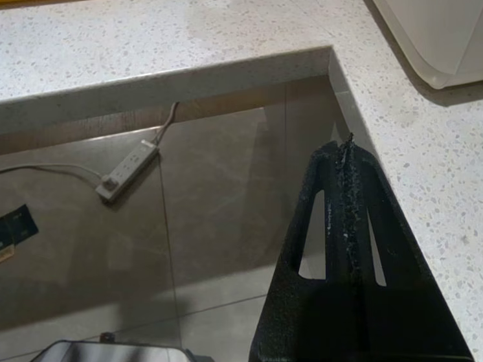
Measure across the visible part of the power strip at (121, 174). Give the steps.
True span ≈ 21.9 cm
Edge pixels: (101, 197), (151, 142)
Span in the image = sqrt((151 - 101)^2 + (197 - 142)^2) = 74 px
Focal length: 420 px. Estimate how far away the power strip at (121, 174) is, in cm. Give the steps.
Depth = focal length * true span / span in the image = 420 * 21.9 / 74 = 124.3 cm
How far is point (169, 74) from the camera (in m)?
0.346
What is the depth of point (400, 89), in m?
0.345
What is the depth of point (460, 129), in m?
0.327
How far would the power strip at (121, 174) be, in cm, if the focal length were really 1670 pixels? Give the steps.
Depth = focal length * true span / span in the image = 1670 * 21.9 / 74 = 494.2 cm
